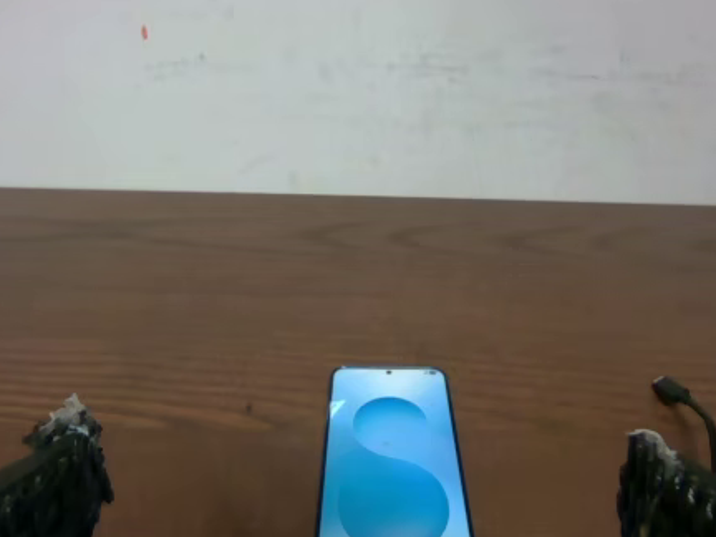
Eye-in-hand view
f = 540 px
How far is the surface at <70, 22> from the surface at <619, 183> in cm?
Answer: approx. 60.9 centimeters
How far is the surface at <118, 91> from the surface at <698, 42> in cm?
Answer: approx. 60.1 centimeters
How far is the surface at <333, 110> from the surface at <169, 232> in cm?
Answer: approx. 21.3 centimeters
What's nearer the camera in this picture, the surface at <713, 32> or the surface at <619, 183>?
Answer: the surface at <713, 32>
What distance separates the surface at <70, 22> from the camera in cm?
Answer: approx. 53.7 centimeters
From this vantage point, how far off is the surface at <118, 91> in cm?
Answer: approx. 57.0 centimeters
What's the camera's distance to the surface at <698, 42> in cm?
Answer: approx. 54.2 centimeters
